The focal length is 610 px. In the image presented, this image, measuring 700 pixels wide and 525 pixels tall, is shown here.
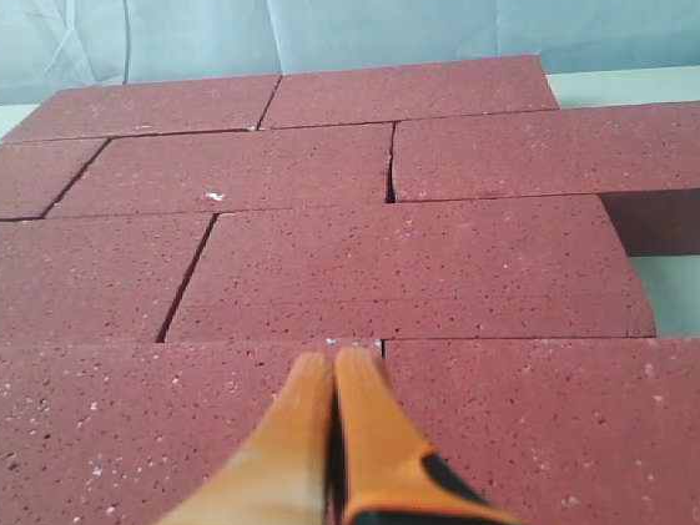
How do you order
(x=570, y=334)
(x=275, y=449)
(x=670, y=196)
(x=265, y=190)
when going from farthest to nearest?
(x=265, y=190)
(x=670, y=196)
(x=570, y=334)
(x=275, y=449)

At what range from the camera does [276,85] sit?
1.859ft

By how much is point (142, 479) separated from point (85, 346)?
92mm

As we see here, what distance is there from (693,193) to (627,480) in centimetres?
20.7

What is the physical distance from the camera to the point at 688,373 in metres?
0.263

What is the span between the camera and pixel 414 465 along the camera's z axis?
79mm

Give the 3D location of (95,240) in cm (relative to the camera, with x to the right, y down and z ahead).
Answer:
(-16.2, -1.4, 39.2)

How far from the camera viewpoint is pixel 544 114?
0.458 metres

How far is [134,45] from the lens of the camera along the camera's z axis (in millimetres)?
724

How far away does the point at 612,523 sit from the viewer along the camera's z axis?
0.716 feet

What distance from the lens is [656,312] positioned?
1.173 feet

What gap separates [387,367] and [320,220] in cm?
12.9

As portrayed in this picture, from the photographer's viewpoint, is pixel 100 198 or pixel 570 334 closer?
pixel 570 334

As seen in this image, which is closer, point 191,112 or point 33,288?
point 33,288

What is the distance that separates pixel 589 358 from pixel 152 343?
0.677ft

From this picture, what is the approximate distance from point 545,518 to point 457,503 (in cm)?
17.3

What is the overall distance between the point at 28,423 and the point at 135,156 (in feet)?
0.843

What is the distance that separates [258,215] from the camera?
15.45 inches

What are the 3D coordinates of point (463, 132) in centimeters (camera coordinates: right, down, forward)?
(8.3, -9.6, 45.0)

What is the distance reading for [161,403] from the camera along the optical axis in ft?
0.912

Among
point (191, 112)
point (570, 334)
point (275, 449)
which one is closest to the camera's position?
point (275, 449)

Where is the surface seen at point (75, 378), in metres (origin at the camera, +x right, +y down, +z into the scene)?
(-0.131, 0.055, 0.296)

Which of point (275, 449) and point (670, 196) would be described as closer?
point (275, 449)
